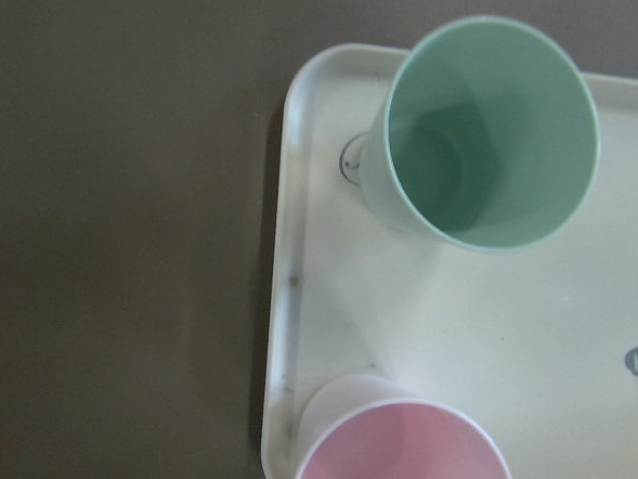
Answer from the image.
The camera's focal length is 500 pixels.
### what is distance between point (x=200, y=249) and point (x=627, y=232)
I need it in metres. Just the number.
0.22

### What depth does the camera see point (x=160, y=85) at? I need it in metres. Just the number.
0.24

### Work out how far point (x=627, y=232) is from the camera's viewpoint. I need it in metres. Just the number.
0.27

